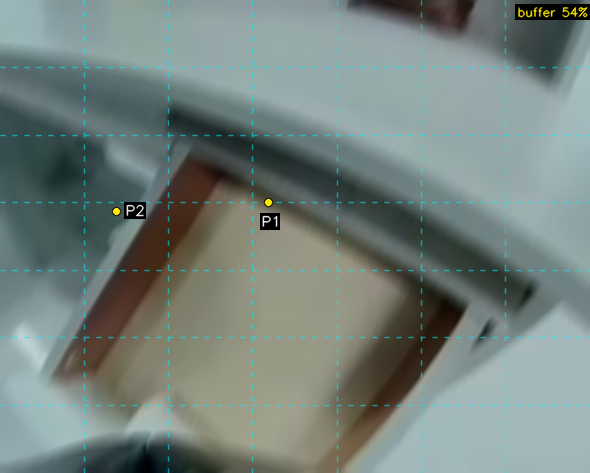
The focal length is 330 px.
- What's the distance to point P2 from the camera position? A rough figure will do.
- 85 cm
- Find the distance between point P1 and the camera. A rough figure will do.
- 29 cm
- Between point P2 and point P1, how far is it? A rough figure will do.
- 74 cm
